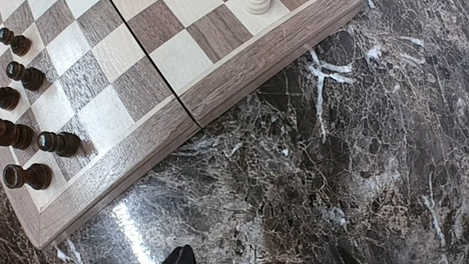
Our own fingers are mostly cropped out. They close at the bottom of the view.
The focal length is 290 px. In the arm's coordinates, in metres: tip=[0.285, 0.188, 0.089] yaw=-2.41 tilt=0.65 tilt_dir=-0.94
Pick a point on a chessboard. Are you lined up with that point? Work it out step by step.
Chessboard: at (148, 45)
Spot straight below the gripper: (250, 224)
Error right in the picture ≈ -0.063 m
Error up in the picture ≈ 0.108 m
Picture right, in the arm's axes = (cos(yaw), sin(yaw)) = (cos(-2.41), sin(-2.41)) = (-0.744, -0.668)
Picture up, in the arm's axes = (-sin(yaw), cos(yaw)) = (0.668, -0.744)
Move = error right × picture right + error up × picture up = -0.063 × (-0.744, -0.668) + 0.108 × (0.668, -0.744) = (0.119, -0.038) m
Target = tip + move = (0.285, 0.188) + (0.119, -0.038) = (0.404, 0.150) m
Length of the move = √(0.119² + (-0.038)²) = 0.125 m
Lined up (within 0.02 m)? 0.125 ≥ 0.02, so no
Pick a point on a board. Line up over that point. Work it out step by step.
Board: at (104, 94)
Spot straight below the gripper: (250, 224)
Error right in the picture ≈ -0.090 m
Error up in the picture ≈ 0.077 m
Picture right, in the arm's axes = (cos(yaw), sin(yaw)) = (cos(-2.41), sin(-2.41)) = (-0.744, -0.668)
Picture up, in the arm's axes = (-sin(yaw), cos(yaw)) = (0.668, -0.744)
Move = error right × picture right + error up × picture up = -0.090 × (-0.744, -0.668) + 0.077 × (0.668, -0.744) = (0.118, 0.003) m
Target = tip + move = (0.285, 0.188) + (0.118, 0.003) = (0.403, 0.191) m
Length of the move = √(0.118² + 0.003²) = 0.118 m
Lined up to begin with (within 0.02 m)? 0.118 ≥ 0.02, so no
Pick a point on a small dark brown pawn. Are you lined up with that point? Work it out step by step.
Small dark brown pawn: at (15, 136)
Spot straight below the gripper: (250, 224)
Error right in the picture ≈ -0.148 m
Error up in the picture ≈ 0.047 m
Picture right, in the arm's axes = (cos(yaw), sin(yaw)) = (cos(-2.41), sin(-2.41)) = (-0.744, -0.668)
Picture up, in the arm's axes = (-sin(yaw), cos(yaw)) = (0.668, -0.744)
Move = error right × picture right + error up × picture up = -0.148 × (-0.744, -0.668) + 0.047 × (0.668, -0.744) = (0.142, 0.064) m
Target = tip + move = (0.285, 0.188) + (0.142, 0.064) = (0.427, 0.252) m
Length of the move = √(0.142² + 0.064²) = 0.156 m
Lined up (within 0.02 m)? 0.156 ≥ 0.02, so no
